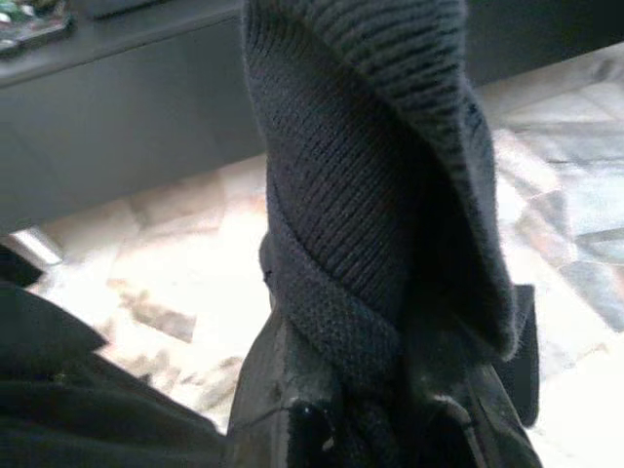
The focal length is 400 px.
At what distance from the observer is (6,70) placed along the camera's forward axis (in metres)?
0.755

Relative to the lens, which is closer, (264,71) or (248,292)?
(264,71)

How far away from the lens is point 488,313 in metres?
0.064

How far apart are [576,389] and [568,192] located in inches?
19.69

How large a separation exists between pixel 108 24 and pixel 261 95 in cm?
94.8

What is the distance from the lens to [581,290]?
0.839m

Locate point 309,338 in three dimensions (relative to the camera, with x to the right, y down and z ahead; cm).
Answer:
(-0.1, 1.6, 6.1)

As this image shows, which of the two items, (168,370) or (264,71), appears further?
(168,370)

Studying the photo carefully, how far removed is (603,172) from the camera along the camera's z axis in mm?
1015

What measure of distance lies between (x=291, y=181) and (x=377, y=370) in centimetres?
3.2

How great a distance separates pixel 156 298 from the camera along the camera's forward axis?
1018mm

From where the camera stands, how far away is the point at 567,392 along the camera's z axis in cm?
72.8

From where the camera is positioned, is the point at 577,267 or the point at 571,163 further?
the point at 571,163

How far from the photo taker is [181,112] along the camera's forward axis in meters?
0.842

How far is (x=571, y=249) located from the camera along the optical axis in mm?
898

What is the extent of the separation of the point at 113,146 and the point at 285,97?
3.040ft

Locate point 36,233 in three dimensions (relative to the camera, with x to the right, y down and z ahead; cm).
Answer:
(-76.5, -0.5, 107.1)

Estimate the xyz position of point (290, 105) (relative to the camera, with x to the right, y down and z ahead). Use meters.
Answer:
(-0.004, -0.020, 0.062)

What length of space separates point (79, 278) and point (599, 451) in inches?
49.34

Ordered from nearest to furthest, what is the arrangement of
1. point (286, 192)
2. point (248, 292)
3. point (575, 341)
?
point (286, 192)
point (575, 341)
point (248, 292)

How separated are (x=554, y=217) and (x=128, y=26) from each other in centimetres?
104.0

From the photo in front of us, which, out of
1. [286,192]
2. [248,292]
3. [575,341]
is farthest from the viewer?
[248,292]

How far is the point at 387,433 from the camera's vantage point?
0.061 metres
